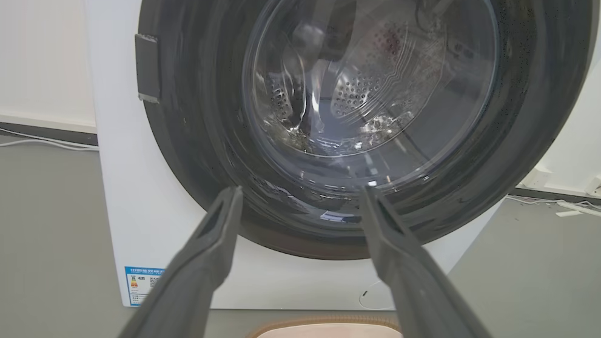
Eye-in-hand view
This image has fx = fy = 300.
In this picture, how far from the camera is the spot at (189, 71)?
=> Around 0.284 metres.
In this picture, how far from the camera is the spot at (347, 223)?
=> Around 0.420 metres.
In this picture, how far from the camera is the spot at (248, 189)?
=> Around 0.375 metres.
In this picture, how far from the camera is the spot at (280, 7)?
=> Around 0.286 metres.
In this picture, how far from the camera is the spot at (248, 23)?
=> Around 0.283 metres.
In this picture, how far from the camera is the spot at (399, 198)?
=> Around 0.422 metres.
